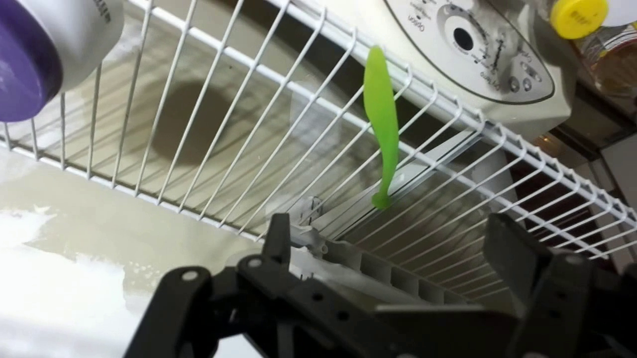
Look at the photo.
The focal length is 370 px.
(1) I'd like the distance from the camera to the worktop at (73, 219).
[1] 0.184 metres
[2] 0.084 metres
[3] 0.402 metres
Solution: 3
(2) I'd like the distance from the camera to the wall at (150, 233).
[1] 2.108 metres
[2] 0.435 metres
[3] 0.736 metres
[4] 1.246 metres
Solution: 2
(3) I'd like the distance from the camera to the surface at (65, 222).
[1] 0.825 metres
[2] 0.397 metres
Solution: 2
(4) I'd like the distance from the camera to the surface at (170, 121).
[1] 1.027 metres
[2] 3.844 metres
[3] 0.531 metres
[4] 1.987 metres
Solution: 3
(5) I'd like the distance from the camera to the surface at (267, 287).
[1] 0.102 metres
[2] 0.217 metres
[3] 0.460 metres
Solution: 1
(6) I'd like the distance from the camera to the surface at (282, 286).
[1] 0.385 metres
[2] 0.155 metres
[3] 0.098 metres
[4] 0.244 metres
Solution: 3
